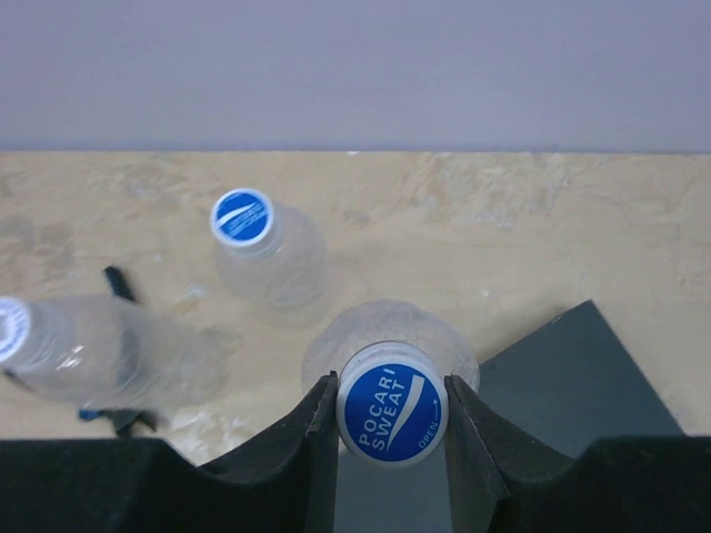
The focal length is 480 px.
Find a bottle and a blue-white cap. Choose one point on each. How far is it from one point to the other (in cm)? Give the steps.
Bottle: at (99, 355), depth ~ 24.3 cm
Blue-white cap: at (393, 396), depth ~ 12.0 cm
Gap in the image plane ~ 15.2 cm
Depth gap = 24.3 - 12.0 = 12.3 cm
Distance = sqrt(gap in the image plane**2 + depth gap**2) = sqrt(15.2**2 + 12.3**2) = 19.6 cm
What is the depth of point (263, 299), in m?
0.293
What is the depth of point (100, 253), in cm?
43.2
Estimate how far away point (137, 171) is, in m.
0.456
